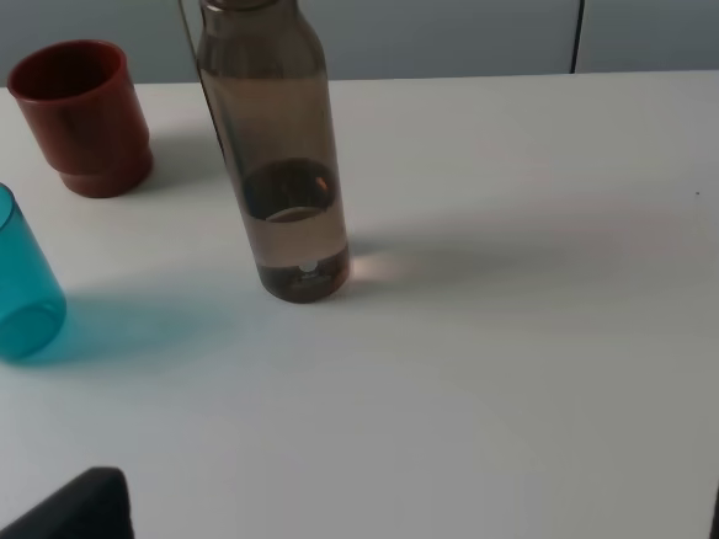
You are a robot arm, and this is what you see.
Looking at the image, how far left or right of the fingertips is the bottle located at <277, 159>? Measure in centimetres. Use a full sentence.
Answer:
The left/right displacement of the bottle located at <277, 159> relative to the tool tip is 5.6 cm to the left.
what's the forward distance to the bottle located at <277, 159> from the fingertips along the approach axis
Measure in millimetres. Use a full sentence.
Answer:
The gripper's remaining advance to be level with the bottle located at <277, 159> is 291 mm.
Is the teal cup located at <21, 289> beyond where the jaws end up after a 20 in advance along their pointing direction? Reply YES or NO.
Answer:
NO
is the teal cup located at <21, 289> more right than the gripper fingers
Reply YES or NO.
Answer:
NO
